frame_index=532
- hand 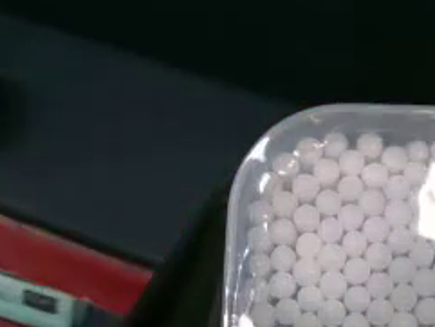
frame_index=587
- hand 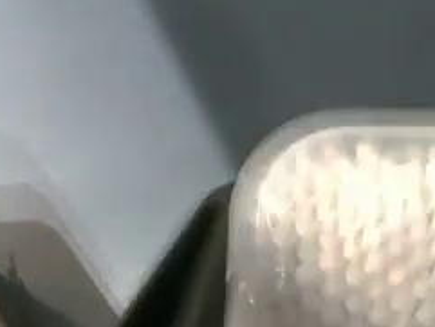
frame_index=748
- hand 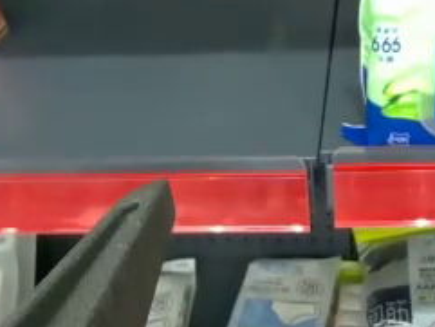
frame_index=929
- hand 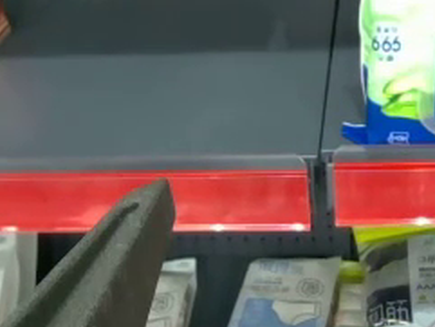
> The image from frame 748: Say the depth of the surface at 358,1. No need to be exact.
about 52 centimetres
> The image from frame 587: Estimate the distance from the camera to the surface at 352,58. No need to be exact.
about 24 centimetres
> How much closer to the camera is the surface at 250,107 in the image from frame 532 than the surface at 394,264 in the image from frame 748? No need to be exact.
28 centimetres
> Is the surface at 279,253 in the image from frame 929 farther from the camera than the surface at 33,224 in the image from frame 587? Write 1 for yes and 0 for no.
1
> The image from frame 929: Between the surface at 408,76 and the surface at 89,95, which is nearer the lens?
the surface at 408,76
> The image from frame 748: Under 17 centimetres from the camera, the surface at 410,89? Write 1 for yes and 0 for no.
0
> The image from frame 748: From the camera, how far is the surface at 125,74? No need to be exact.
about 48 centimetres
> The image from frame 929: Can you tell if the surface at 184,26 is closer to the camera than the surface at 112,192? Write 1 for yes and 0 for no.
0
